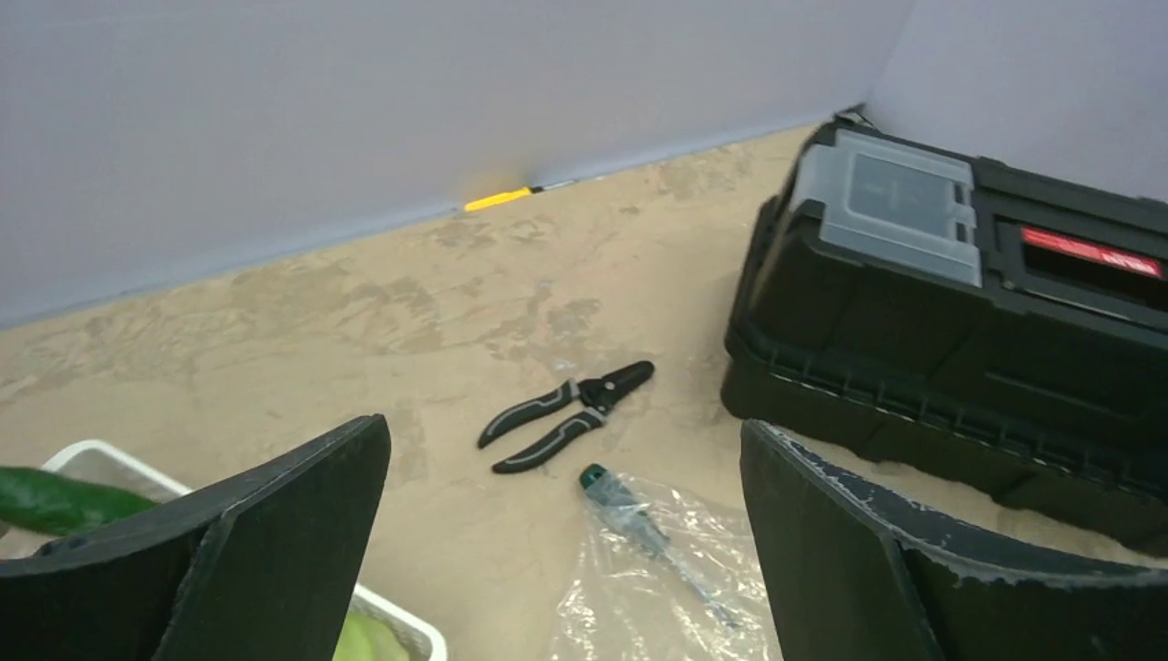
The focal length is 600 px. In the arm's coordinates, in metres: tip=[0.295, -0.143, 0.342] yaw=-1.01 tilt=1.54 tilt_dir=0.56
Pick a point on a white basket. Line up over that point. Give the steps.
White basket: pixel (91, 462)
Where the gripper would land: below the picture
Offset right in the picture: about -0.311 m
Offset up in the picture: about 0.107 m
Picture right, in the arm's axes = (cos(yaw), sin(yaw)) = (cos(-1.01), sin(-1.01)) = (0.532, -0.847)
Picture up, in the arm's axes = (-sin(yaw), cos(yaw)) = (0.847, 0.532)
Move = offset right * picture right + offset up * picture up = -0.311 * (0.532, -0.847) + 0.107 * (0.847, 0.532) = (-0.075, 0.320) m
Target = tip + move = (0.295, -0.143) + (-0.075, 0.320) = (0.220, 0.177) m
Distance to move = sqrt((-0.075)^2 + 0.320^2) = 0.329 m
Lined up before moving (within 0.02 m)? 0.329 >= 0.02, so no
